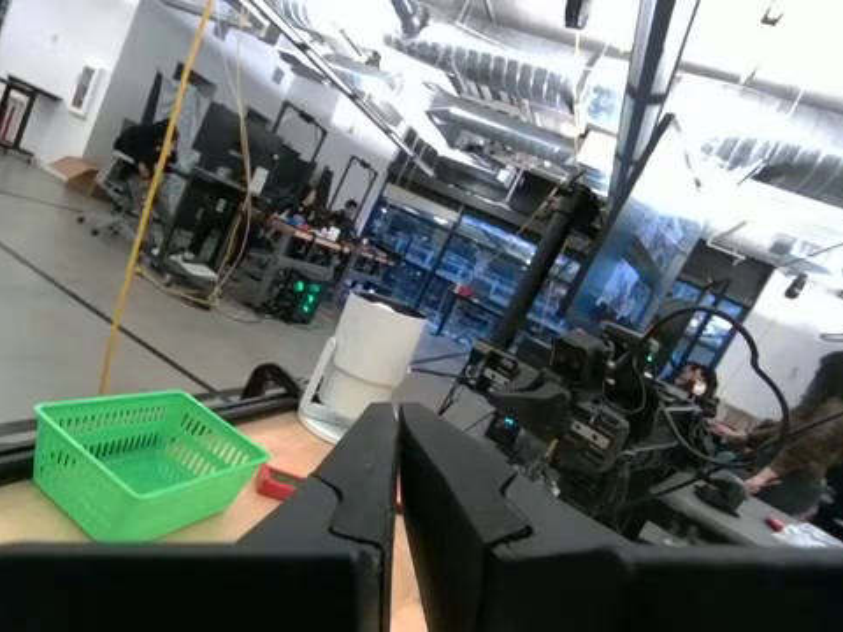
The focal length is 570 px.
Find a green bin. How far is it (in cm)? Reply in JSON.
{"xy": [146, 464], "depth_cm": 47.4}
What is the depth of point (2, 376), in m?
2.09
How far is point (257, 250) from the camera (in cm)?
460.2
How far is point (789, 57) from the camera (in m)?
2.90
